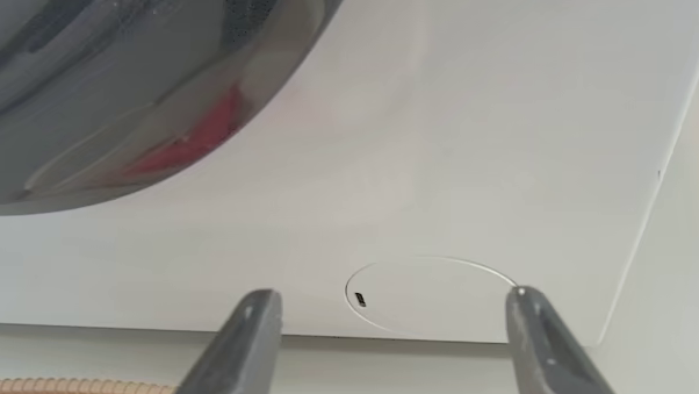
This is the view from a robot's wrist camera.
Looking at this photo, what's the depth of the point at (141, 367)?
[1] 47.8 centimeters
[2] 71.9 centimeters
1
i need the depth for the point at (409, 83)
[1] 14.6 centimeters
[2] 38.4 centimeters
[3] 62.3 centimeters
[4] 23.7 centimeters
4
Does the point at (635, 63) lie farther from the camera than the point at (47, 339)?
[1] No
[2] Yes
1
The point at (155, 271) and the point at (275, 29): which one is nearer to the camera?
[1] the point at (155, 271)
[2] the point at (275, 29)
2
From where this photo was taken, how far away is the point at (117, 230)?
[1] 19.5 centimeters
[2] 34.9 centimeters
2
how far is it the point at (117, 230) to the point at (141, 367)
[1] 12.2 centimeters
[2] 18.1 centimeters
[3] 5.5 centimeters
[4] 8.2 centimeters
2
So how far is the point at (275, 29) from the point at (155, 271)?
[1] 24.3 centimeters
[2] 11.7 centimeters
1
